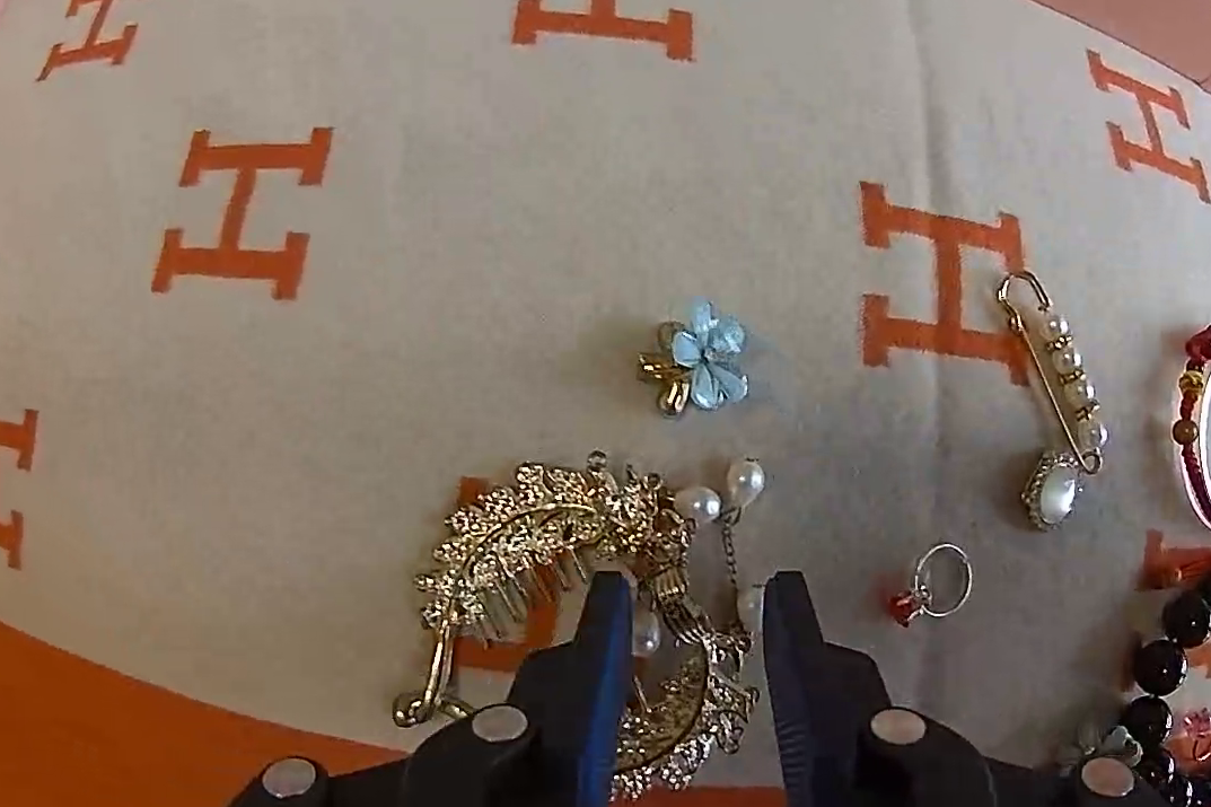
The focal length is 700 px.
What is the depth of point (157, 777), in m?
0.119
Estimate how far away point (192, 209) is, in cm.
13.5
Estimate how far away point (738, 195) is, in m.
0.151
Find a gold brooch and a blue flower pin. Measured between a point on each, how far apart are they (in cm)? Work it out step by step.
Gold brooch: at (529, 538), depth ≈ 13.7 cm
Blue flower pin: at (692, 370), depth ≈ 13.0 cm
Offset in the image plane ≈ 4.7 cm
Depth offset = 13.7 − 13.0 = 0.7 cm
Total distance = √(offset in the image plane² + depth offset²) = √(4.7² + 0.7²) = 4.8 cm
